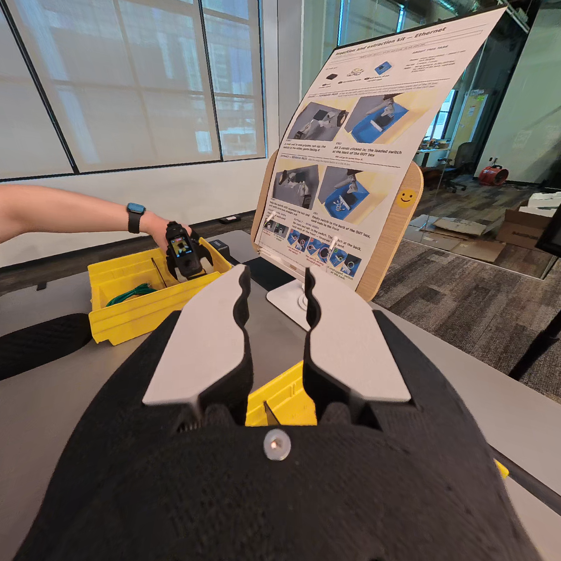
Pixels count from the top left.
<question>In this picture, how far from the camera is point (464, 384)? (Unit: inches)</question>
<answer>16.0 inches, roughly.</answer>
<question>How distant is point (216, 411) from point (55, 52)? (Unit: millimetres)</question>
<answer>My estimate is 3215 millimetres.</answer>
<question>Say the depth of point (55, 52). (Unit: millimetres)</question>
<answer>The camera is 1919 millimetres from point (55, 52).</answer>
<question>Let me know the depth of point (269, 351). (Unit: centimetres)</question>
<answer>It's roughly 47.3 centimetres from the lens.</answer>
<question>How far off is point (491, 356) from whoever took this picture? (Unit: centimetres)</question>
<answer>Maybe 133.0 centimetres.</answer>
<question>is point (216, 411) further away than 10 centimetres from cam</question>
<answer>no</answer>
